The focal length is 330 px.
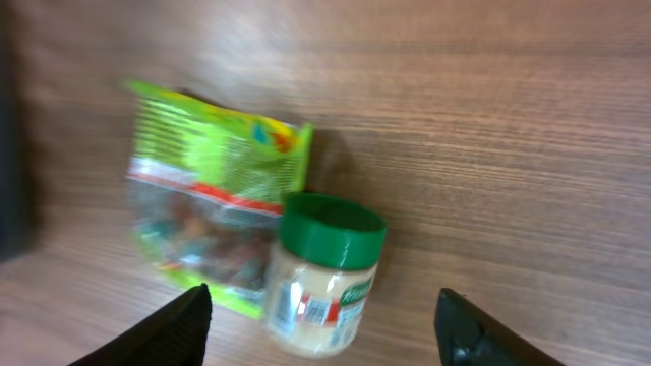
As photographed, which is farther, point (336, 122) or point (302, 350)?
point (336, 122)

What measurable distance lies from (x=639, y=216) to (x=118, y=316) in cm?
42.1

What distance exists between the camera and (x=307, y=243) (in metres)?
0.182

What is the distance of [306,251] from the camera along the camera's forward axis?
182 mm

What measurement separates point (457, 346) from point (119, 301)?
335 millimetres

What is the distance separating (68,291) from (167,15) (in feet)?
0.938

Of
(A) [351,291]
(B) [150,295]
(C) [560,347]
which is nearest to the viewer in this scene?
(A) [351,291]

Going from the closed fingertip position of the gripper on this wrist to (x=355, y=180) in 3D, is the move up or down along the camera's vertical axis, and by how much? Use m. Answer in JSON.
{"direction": "up", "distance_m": 0.036}

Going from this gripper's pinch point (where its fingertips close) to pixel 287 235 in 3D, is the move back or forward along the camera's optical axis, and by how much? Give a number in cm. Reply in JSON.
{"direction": "forward", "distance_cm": 9.4}

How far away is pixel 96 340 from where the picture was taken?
331 millimetres

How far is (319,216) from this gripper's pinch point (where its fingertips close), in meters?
0.097

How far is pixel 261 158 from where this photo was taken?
219 millimetres

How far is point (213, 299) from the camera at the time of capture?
0.260 metres

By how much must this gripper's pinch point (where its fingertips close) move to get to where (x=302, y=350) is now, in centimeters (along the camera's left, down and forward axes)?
(1.1, 6.4, 9.9)

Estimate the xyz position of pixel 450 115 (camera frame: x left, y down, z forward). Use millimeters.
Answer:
(-83, -43, 213)

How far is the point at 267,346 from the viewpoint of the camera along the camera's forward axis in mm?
279

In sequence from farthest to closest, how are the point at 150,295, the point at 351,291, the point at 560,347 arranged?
the point at 150,295
the point at 560,347
the point at 351,291

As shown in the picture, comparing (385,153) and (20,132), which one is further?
(20,132)

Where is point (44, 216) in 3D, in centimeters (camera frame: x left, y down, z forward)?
(27.4, 3.4, 32.2)

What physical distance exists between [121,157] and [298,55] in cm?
18.0

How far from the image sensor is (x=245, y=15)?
23.7 cm

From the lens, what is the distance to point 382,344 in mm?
251

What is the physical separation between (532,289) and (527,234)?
3.8 cm

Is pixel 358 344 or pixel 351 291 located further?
pixel 358 344

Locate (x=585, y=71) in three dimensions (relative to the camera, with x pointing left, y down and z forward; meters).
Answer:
(-0.153, -0.064, 0.190)

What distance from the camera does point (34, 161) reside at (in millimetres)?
313

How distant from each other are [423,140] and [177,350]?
0.188 m
